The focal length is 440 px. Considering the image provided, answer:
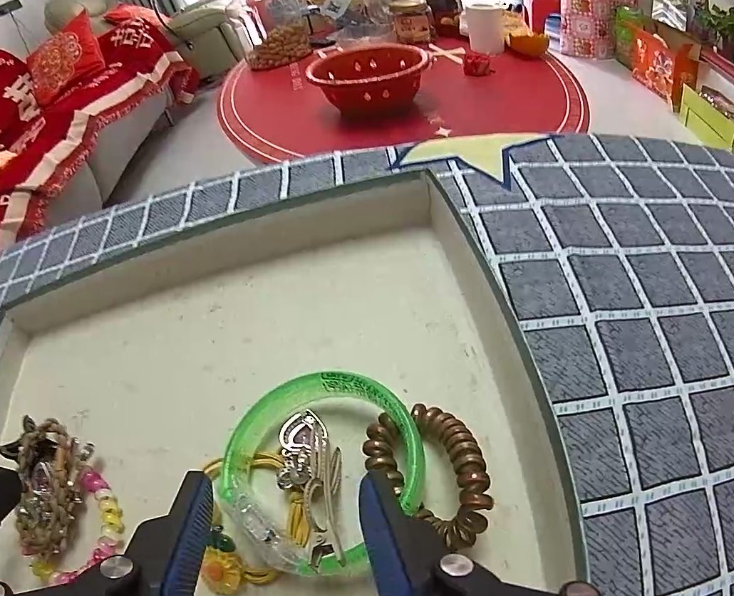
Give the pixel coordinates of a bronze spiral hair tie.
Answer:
[466, 457]

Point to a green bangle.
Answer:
(331, 386)

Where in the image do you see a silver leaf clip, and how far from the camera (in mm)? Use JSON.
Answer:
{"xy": [306, 449], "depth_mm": 155}

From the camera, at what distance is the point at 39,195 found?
34.73 inches

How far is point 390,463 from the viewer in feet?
0.471

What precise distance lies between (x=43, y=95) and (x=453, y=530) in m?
2.218

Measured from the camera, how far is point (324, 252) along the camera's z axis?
0.240 metres

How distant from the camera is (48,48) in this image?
138.4cm

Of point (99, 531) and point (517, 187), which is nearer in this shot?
point (99, 531)

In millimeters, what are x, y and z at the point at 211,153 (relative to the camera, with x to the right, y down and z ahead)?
(-585, -593, 1600)

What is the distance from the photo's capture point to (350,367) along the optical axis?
189mm

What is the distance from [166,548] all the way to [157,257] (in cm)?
18.9

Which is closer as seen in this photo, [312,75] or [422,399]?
[422,399]

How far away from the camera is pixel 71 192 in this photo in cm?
102.4

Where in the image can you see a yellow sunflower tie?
[219,571]

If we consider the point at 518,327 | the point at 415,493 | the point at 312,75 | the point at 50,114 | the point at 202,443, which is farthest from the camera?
the point at 50,114

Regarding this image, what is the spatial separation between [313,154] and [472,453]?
0.505 meters

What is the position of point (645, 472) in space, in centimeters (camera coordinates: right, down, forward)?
(11.6, 6.1, 14.0)

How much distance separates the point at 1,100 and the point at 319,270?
2.041 metres

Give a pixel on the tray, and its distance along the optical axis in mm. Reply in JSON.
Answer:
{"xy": [189, 330], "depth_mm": 219}

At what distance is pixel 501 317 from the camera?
16.4cm

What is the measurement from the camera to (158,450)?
0.172 metres
